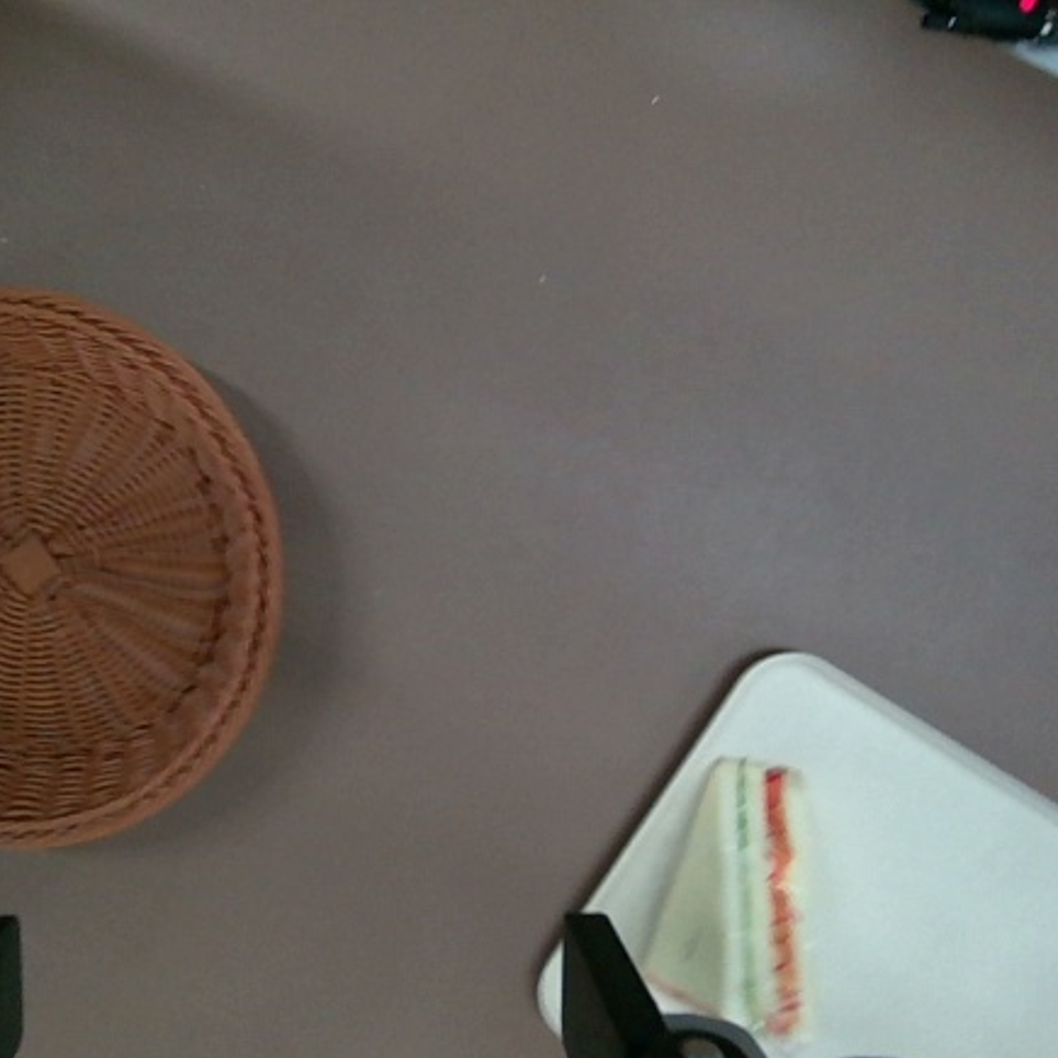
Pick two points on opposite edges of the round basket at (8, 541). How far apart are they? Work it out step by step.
Real size ≈ 28.7 cm
Opposite edges: (6, 290), (6, 845)
Size in the image = 845 - 290 = 555 px
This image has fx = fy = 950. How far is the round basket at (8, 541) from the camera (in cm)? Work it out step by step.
Distance = focal length * real size / size in the image = 950 * 28.7 / 555 = 49.1 cm
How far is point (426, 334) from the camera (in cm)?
52.1
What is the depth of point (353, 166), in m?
0.51
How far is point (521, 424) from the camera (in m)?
0.52
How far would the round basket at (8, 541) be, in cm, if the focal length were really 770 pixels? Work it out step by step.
Distance = focal length * real size / size in the image = 770 * 28.7 / 555 = 39.8 cm
